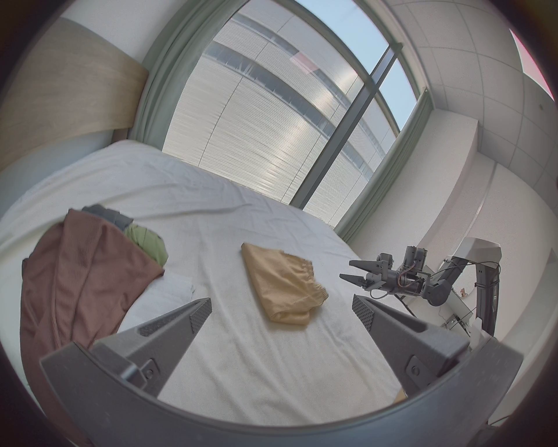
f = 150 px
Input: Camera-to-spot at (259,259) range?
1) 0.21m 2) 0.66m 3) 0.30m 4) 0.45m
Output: 4) 0.45m
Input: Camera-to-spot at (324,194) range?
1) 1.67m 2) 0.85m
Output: 1) 1.67m
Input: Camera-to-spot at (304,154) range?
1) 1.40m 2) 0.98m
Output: 1) 1.40m
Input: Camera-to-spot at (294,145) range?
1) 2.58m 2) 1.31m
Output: 2) 1.31m
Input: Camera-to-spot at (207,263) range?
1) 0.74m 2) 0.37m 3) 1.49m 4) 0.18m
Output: 2) 0.37m
